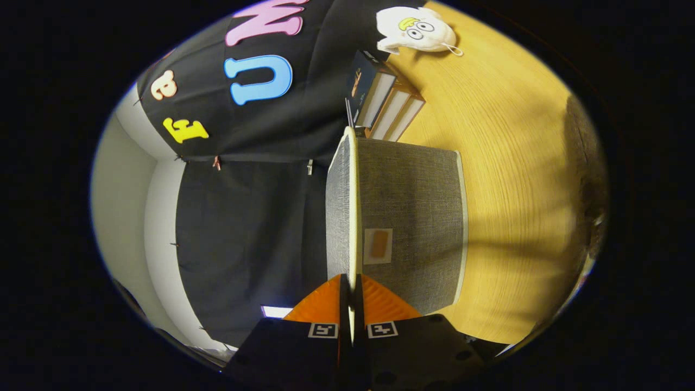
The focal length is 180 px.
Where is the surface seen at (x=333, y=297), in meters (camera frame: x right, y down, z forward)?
(-0.012, 0.073, 0.103)

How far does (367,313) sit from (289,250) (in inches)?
40.97

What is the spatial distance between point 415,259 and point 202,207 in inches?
55.95

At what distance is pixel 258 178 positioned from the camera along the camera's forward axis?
1070mm

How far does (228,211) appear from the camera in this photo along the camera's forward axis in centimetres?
100.5

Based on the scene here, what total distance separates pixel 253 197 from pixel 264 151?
35.7 cm

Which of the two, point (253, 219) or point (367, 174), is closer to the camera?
point (367, 174)

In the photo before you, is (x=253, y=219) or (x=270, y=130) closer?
(x=270, y=130)

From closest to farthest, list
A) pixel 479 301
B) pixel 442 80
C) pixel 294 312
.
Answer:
pixel 294 312
pixel 479 301
pixel 442 80

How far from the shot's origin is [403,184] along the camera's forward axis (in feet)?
0.622

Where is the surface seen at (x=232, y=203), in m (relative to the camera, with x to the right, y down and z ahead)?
(-0.813, 0.010, 1.019)

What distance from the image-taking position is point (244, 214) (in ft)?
3.332

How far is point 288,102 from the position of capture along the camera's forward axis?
66.0 cm

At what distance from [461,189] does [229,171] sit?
1352mm

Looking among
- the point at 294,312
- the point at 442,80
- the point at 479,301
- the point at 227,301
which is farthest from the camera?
the point at 227,301

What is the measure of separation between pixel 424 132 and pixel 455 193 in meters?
0.181

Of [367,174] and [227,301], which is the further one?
[227,301]

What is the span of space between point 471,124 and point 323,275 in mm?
1090

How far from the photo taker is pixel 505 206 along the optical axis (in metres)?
0.157

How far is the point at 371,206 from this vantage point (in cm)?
17.7

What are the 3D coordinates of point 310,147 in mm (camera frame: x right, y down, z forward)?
(-256, -382, 1020)

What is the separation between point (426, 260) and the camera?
18.8cm

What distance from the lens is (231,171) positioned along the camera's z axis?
3.454 ft
